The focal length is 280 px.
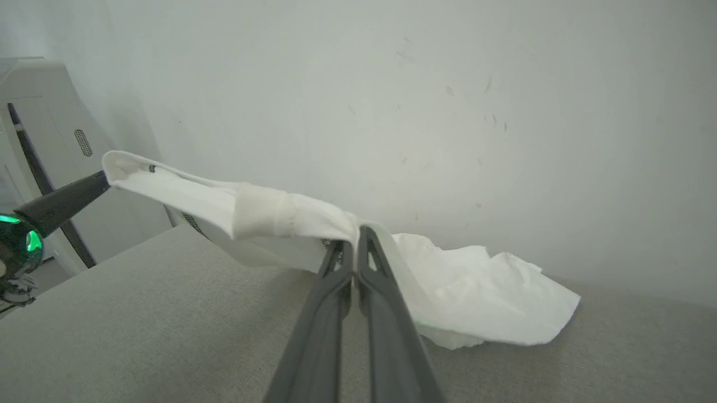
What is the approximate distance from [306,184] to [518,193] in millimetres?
491

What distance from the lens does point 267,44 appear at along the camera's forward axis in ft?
2.024

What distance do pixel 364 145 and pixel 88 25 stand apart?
1.062 m

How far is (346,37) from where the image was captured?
1.752ft

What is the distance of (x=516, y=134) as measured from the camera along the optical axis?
472 millimetres

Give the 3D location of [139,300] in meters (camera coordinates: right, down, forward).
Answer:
(-0.305, 0.139, 0.384)

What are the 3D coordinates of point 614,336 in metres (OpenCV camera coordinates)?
(0.285, 0.149, 0.292)

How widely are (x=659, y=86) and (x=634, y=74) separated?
3.6 cm

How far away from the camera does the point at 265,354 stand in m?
0.290

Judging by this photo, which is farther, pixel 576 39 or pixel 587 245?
pixel 587 245

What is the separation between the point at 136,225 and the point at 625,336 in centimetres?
141.3

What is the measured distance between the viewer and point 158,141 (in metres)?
0.965

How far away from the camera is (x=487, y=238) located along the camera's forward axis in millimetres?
574

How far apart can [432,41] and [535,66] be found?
0.553ft

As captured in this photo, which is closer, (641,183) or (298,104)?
(641,183)

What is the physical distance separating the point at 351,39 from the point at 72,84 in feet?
4.022

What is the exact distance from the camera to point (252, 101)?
0.702 metres

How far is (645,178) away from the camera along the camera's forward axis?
0.415 meters

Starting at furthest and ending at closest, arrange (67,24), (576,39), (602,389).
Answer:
(67,24), (576,39), (602,389)

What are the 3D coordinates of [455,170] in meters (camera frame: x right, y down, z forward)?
(0.196, -0.060, 0.547)

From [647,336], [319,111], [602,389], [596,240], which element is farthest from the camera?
[319,111]

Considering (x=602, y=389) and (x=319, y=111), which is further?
(x=319, y=111)

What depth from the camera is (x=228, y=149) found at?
0.818 metres
